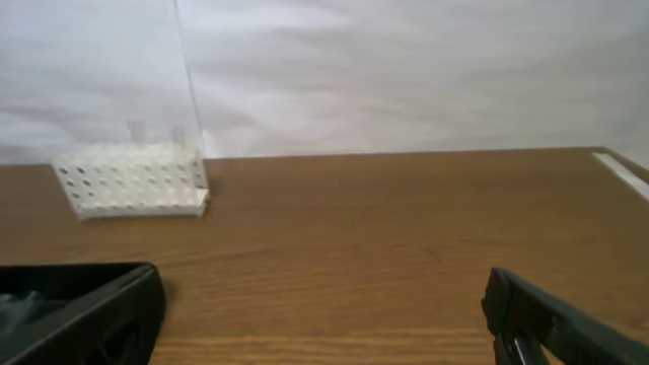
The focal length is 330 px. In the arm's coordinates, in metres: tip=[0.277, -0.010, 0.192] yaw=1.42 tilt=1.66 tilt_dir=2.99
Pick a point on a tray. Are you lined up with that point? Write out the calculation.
Tray: pixel (67, 279)
Where the gripper would land if lowered vertically: below the picture
Offset right in the picture ≈ -0.278 m
Offset up in the picture ≈ 0.155 m
Picture right, in the arm's axes = (cos(yaw), sin(yaw)) = (cos(1.42), sin(1.42)) = (0.150, 0.989)
Picture up, in the arm's axes = (-sin(yaw), cos(yaw)) = (-0.989, 0.150)
Move = offset right · picture right + offset up · picture up = -0.278 · (0.150, 0.989) + 0.155 · (-0.989, 0.150) = (-0.195, -0.252) m
New position = tip + move = (0.277, -0.010) + (-0.195, -0.252) = (0.082, -0.262) m
Distance to move = √((-0.195)² + (-0.252)²) = 0.319 m
Lined up (within 0.02 m)? 0.319 ≥ 0.02, so no
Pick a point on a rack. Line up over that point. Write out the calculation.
Rack: pixel (133, 181)
Where the gripper would land if lowered vertically: below the picture
Offset right in the picture ≈ -0.285 m
Offset up in the picture ≈ 0.302 m
Picture right, in the arm's axes = (cos(yaw), sin(yaw)) = (cos(1.42), sin(1.42)) = (0.150, 0.989)
Picture up, in the arm's axes = (-sin(yaw), cos(yaw)) = (-0.989, 0.150)
Move = offset right · picture right + offset up · picture up = -0.285 · (0.150, 0.989) + 0.302 · (-0.989, 0.150) = (-0.341, -0.237) m
New position = tip + move = (0.277, -0.010) + (-0.341, -0.237) = (-0.064, -0.247) m
Distance to move = √((-0.341)² + (-0.237)²) = 0.415 m
Lined up already (within 0.02 m)? 0.415 ≥ 0.02, so no
